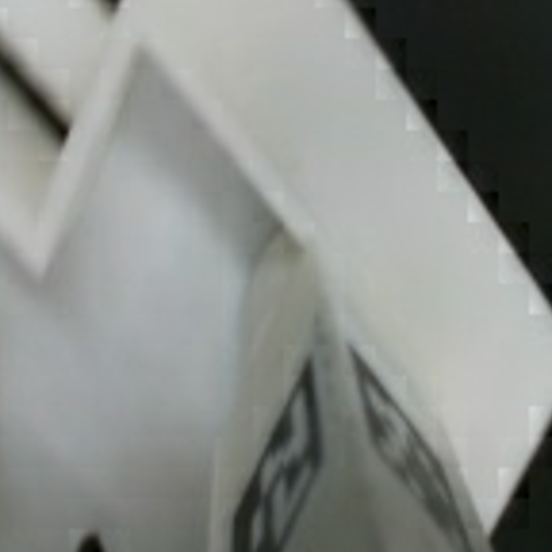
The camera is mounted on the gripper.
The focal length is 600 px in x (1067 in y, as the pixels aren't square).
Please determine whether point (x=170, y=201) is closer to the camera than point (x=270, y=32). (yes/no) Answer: no
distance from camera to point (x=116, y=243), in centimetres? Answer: 13.8cm
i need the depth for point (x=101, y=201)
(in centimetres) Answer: 13.6cm
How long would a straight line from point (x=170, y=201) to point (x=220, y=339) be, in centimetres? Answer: 2.1cm
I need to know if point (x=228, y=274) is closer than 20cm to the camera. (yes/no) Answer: yes
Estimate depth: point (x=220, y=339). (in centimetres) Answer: 14.3cm
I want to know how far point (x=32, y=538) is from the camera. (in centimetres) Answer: 15.0cm
